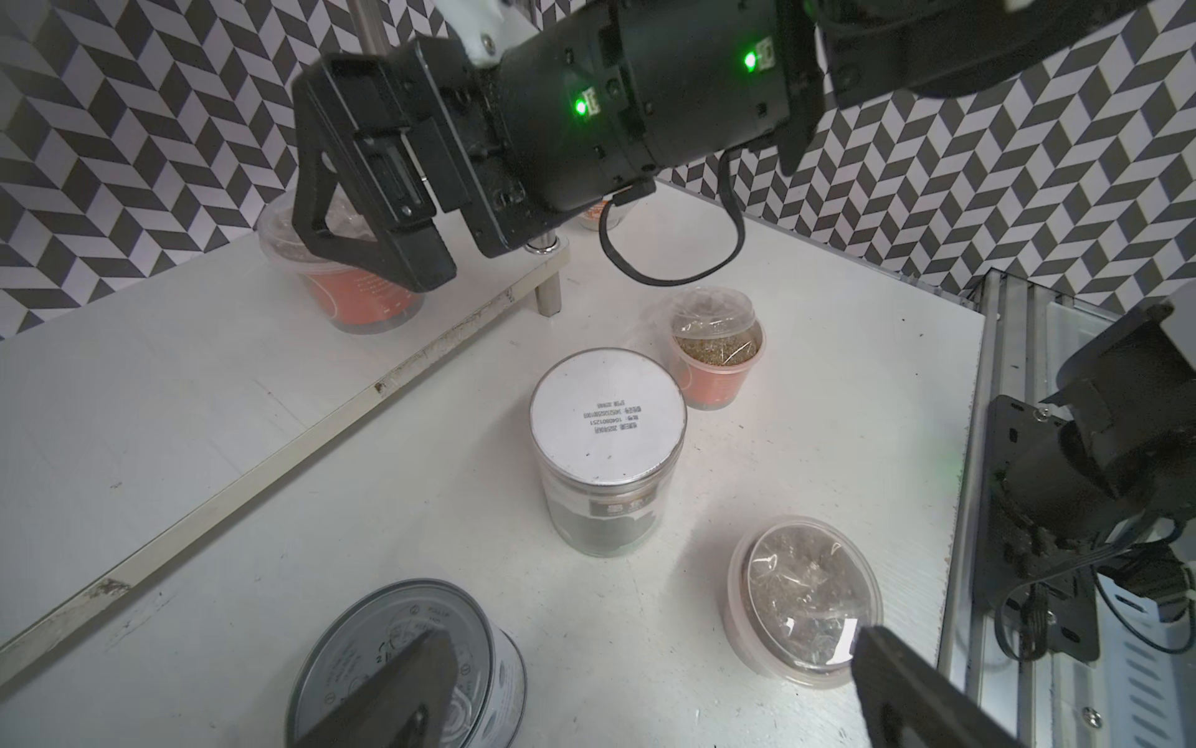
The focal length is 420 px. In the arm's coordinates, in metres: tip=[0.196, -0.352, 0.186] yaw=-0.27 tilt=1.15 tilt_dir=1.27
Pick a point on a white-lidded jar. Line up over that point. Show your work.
White-lidded jar: at (607, 415)
Going straight down, the gripper lands at: (612, 705)
Error right in the picture: about -0.008 m
Error up in the picture: about 0.110 m
Picture right, in the arm's axes = (cos(yaw), sin(yaw)) = (cos(-0.27), sin(-0.27)) = (0.964, -0.267)
Picture up, in the arm's axes = (-sin(yaw), cos(yaw)) = (0.267, 0.964)
Move = error right * picture right + error up * picture up = -0.008 * (0.964, -0.267) + 0.110 * (0.267, 0.964) = (0.022, 0.108) m
New position = tip + move = (0.196, -0.352) + (0.022, 0.108) = (0.218, -0.244) m
Length of the move = sqrt(0.022^2 + 0.108^2) = 0.110 m
Lined up before the move (within 0.02 m)? 0.110 >= 0.02, so no
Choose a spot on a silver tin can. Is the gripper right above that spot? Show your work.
Silver tin can: at (439, 609)
Going straight down, the gripper lands at: (612, 705)
Error right in the picture: about -0.077 m
Error up in the picture: about 0.025 m
Picture right, in the arm's axes = (cos(yaw), sin(yaw)) = (cos(-0.27), sin(-0.27)) = (0.964, -0.267)
Picture up, in the arm's axes = (-sin(yaw), cos(yaw)) = (0.267, 0.964)
Move = error right * picture right + error up * picture up = -0.077 * (0.964, -0.267) + 0.025 * (0.267, 0.964) = (-0.068, 0.045) m
New position = tip + move = (0.196, -0.352) + (-0.068, 0.045) = (0.128, -0.307) m
Length of the move = sqrt((-0.068)^2 + 0.045^2) = 0.082 m
Lined up (within 0.02 m)? 0.082 >= 0.02, so no
